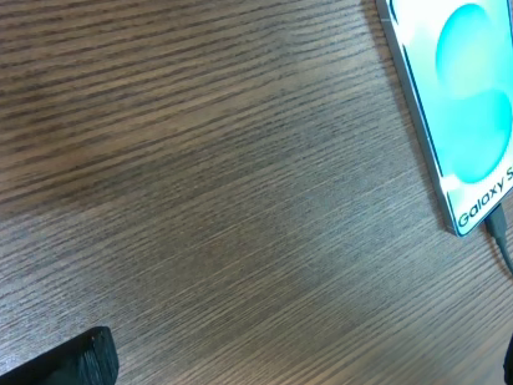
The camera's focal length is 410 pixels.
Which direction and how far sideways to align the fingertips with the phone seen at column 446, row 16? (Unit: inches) 2.2in right.
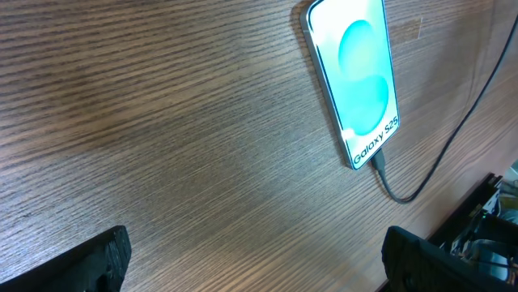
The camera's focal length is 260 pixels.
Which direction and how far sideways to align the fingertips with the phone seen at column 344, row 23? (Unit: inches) 2.2in right.
